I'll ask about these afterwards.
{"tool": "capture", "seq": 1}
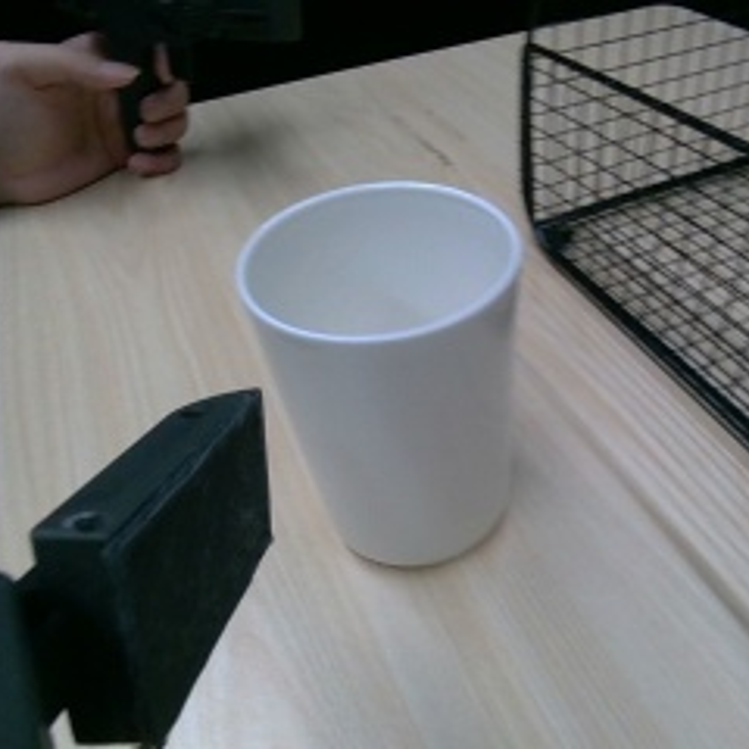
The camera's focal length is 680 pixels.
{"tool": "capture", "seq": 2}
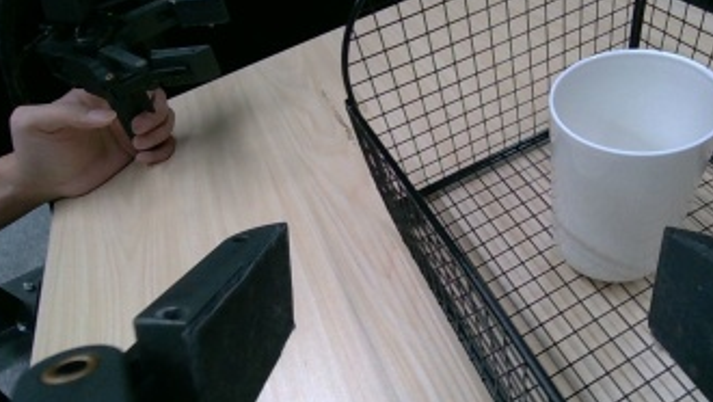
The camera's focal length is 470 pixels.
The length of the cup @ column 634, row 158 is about 113 mm.
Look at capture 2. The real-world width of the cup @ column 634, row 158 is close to 66 mm.
